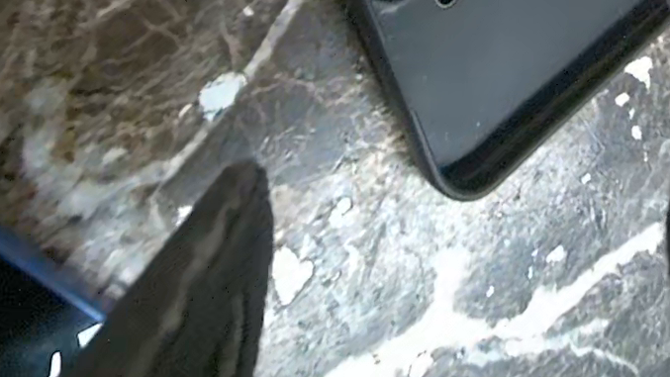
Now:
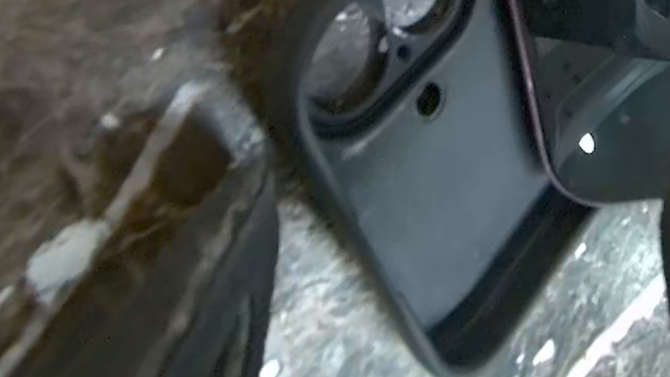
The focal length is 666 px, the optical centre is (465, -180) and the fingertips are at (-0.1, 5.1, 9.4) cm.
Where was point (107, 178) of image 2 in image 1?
[246, 47]
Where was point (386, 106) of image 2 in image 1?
out of view
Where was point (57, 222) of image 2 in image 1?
[217, 69]
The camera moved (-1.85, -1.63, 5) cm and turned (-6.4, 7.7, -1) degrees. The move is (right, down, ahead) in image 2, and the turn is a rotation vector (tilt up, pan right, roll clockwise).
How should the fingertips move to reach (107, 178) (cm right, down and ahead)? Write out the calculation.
In image 1: (246, 47)
Lens distortion: small
Without the rotation = (246, 47) rotated by (6.4, -7.7, 1) degrees = (147, -28)
Shift in y = -28 − 178 = -206 px
Pixels from centre = -28 − (-180) = 152 px
Depth = (focal length × move down − pixels from centre × move ahead) / shift = (666 × (-1.63) − 152 × 5) / (-206) = (-1085.58 − 760) / (-206) = -1845.58 / (-206) = 9.0 cm
Right of the camera ≈ -4.8 cm
Down from the camera ≈ 4.5 cm
From the fingertips = (right, down, depth) − fingertips = (-4.8, 4.5, 9.0) − (-0.1, 5.1, 9.4) = (-4.7, -0.6, -0.4) cm
Between the fingers? maybe
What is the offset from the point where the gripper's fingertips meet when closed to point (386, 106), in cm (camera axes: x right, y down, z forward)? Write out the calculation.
In image 1: out of view, so can't triangulate
Depth by eye ≈ 11.4 cm
Right of the camera ≈ -1.3 cm
Down from the camera ≈ 4.6 cm
From the fingertips = (right, down, depth) − fingertips = (-1.3, 4.6, 11.4) − (-0.1, 5.1, 9.4) = (-1.2, -0.5, 2.0) cm
Between the fingers? no
